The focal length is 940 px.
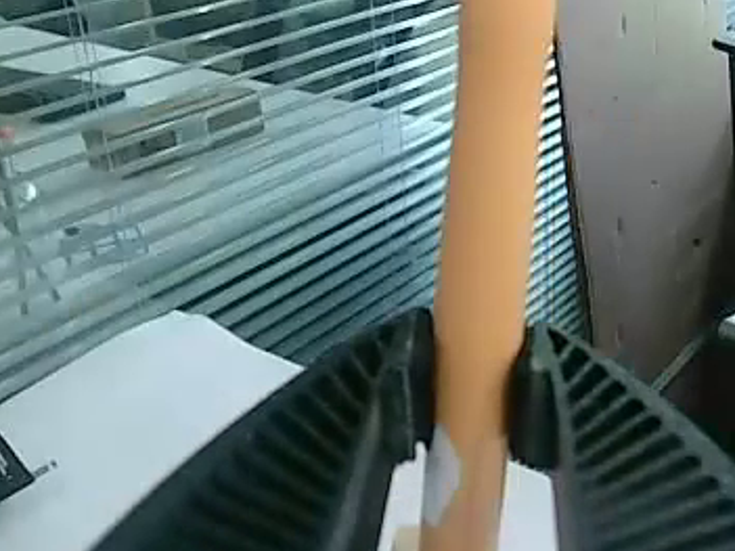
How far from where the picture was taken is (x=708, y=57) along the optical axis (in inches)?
44.92

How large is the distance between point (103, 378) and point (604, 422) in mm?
650

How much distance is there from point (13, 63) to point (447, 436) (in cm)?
64.5

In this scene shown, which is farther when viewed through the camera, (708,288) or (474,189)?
(708,288)

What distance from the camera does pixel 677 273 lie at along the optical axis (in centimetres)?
117.1

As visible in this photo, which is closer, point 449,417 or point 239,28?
point 449,417

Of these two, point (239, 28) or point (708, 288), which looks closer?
point (239, 28)

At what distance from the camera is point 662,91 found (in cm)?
109.2

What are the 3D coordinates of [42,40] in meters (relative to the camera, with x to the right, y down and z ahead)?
(-0.231, -0.170, 0.710)

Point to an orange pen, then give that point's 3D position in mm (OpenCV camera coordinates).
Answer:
(488,149), at (16, -17, 126)

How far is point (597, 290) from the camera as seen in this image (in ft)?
3.546

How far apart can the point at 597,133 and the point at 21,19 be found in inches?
23.78

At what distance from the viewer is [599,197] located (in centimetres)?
105.6

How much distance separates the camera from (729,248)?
1.237 m

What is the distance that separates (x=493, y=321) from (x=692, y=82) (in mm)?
1094

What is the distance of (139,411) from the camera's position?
686 mm

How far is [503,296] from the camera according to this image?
0.433ft

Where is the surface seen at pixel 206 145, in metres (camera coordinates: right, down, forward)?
(-0.135, -0.111, 0.821)
